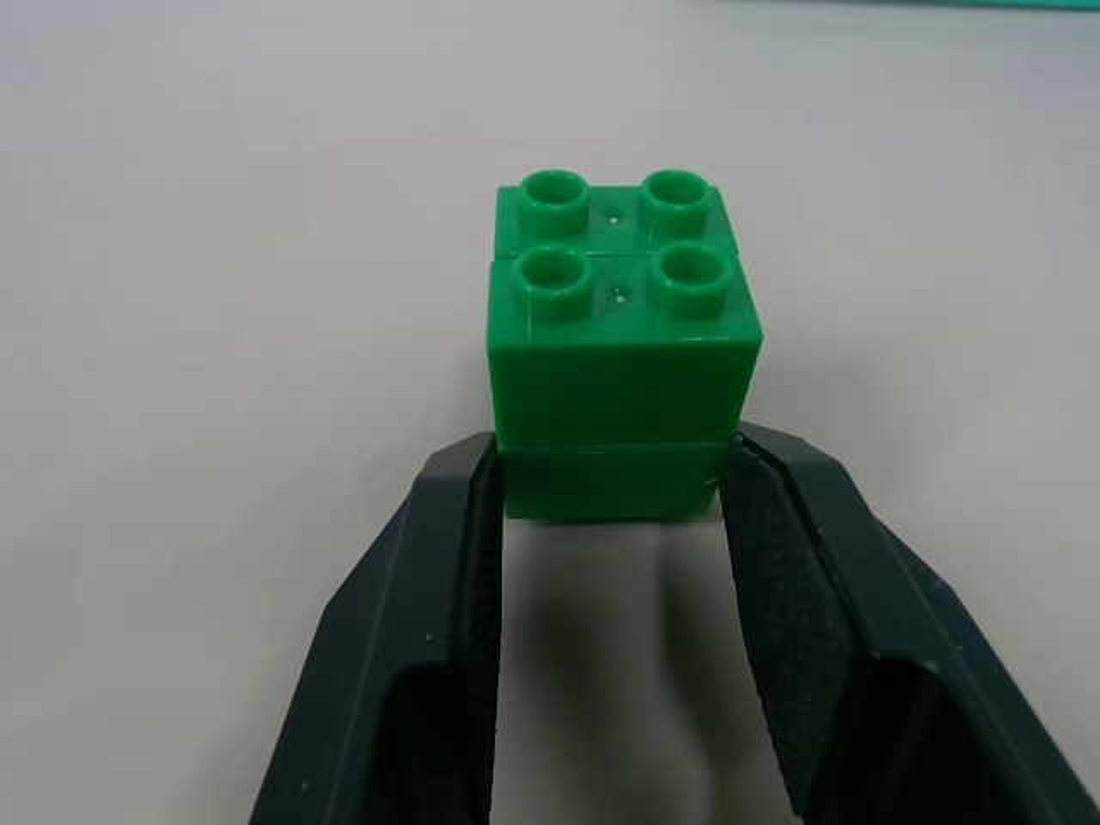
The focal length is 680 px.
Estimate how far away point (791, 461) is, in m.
0.077
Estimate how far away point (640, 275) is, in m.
0.087
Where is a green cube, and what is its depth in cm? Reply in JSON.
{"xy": [617, 353], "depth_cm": 8.0}
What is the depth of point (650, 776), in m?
0.087
